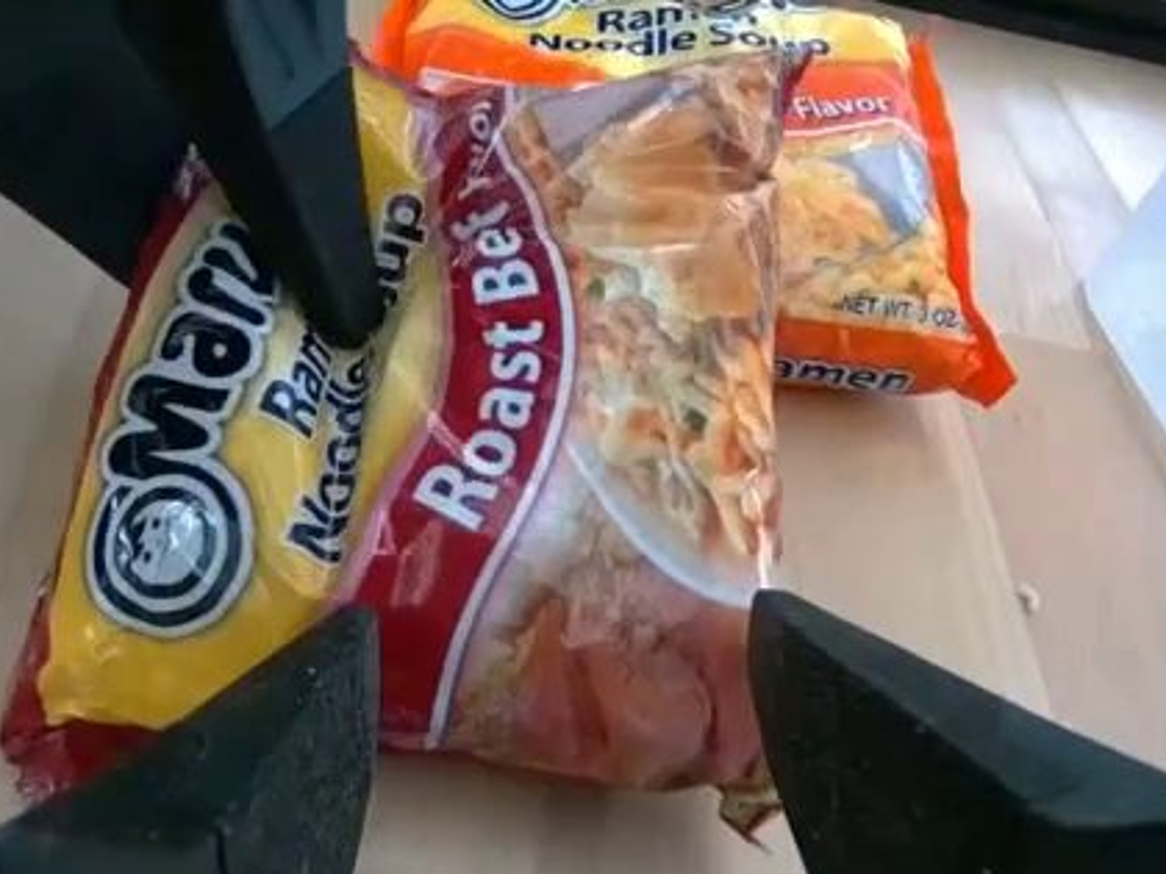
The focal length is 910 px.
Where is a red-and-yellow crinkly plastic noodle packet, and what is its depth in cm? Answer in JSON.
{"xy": [492, 475], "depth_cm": 11.5}
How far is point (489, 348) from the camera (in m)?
0.121
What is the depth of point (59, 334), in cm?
16.2
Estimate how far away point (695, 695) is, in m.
0.113
